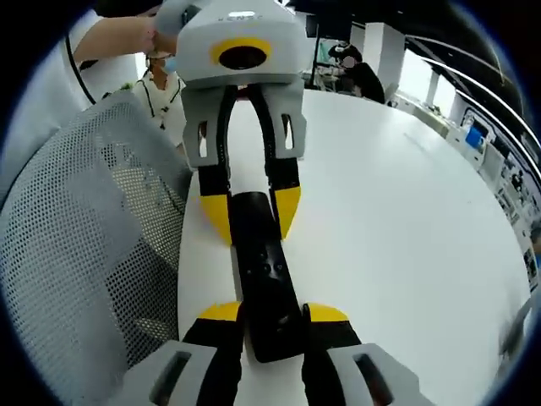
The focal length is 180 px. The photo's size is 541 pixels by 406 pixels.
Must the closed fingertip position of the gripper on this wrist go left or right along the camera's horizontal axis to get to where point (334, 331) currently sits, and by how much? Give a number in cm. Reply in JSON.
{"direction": "right", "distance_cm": 1.8}

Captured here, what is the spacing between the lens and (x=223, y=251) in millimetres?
153

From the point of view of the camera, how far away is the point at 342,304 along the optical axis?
4.90 inches

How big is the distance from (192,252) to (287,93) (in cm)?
15.8

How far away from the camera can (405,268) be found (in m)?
0.14

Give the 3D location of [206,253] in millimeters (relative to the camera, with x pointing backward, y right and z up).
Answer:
(-151, -58, -33)

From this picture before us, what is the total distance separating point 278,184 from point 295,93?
7.6 centimetres

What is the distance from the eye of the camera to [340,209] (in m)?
0.19

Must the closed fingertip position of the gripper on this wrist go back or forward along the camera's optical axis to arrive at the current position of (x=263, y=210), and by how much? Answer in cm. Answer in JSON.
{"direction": "forward", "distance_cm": 4.0}

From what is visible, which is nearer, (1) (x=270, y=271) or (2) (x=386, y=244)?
(1) (x=270, y=271)

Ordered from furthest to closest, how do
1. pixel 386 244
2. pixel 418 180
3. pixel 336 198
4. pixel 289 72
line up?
pixel 418 180 → pixel 336 198 → pixel 386 244 → pixel 289 72

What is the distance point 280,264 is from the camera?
0.13 m

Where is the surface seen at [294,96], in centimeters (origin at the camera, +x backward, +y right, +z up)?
(-11.5, 1.8, 9.2)

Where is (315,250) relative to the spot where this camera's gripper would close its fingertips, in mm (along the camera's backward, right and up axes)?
(-28, 29, 24)

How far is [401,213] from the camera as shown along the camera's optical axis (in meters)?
0.19

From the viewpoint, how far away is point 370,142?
1.032 feet

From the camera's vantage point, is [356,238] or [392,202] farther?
[392,202]

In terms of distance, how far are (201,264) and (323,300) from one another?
4.20 inches

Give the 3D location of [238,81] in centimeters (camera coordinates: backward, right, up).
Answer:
(-10.1, -2.3, 9.7)

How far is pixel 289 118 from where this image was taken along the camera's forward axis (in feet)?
0.41

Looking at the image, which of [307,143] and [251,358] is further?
[307,143]

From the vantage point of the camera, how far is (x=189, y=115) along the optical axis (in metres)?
0.11

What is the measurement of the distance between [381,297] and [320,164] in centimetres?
18.9

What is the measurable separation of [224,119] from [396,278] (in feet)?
0.69

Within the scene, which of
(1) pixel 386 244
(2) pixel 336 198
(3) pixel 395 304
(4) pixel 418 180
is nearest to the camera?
(3) pixel 395 304

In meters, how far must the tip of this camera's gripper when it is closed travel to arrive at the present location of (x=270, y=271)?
0.02
